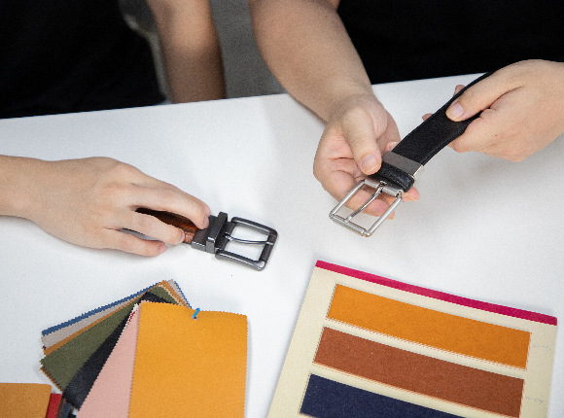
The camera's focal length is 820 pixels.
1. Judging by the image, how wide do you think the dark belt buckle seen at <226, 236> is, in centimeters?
3.9
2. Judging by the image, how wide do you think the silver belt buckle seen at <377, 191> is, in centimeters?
3.8
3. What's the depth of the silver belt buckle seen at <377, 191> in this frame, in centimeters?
70.2
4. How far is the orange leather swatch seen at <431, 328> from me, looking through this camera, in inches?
27.4
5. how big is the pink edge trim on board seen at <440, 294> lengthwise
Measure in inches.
8.5
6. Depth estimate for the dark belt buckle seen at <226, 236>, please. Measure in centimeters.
76.2
